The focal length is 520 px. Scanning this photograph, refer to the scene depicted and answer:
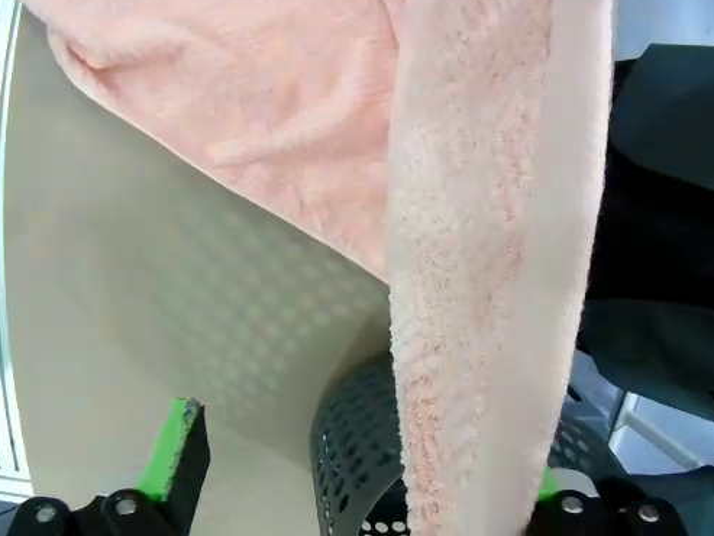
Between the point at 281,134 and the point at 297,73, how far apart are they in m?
0.055

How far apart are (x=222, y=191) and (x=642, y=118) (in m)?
0.427

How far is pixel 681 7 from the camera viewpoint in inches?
59.48

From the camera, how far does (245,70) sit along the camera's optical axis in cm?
41.5

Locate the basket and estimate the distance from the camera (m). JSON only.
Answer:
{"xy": [352, 491], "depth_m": 0.335}

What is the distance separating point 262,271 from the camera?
0.461 meters

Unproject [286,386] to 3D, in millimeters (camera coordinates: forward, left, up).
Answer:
(493, 68, -114)

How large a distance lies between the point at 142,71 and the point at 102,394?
0.299m

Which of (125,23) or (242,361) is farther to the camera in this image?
(242,361)

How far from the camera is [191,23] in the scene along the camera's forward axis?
394 millimetres

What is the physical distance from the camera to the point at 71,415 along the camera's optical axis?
17.48 inches

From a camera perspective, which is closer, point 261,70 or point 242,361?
point 261,70

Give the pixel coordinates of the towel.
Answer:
(490,287)

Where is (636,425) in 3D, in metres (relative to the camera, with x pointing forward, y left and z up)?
(1.787, -1.101, -0.612)

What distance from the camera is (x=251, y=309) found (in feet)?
1.531

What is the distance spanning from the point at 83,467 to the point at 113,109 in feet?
1.161

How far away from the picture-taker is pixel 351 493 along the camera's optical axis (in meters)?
0.334

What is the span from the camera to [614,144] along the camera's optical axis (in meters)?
0.503

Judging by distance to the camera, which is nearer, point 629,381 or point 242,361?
point 242,361
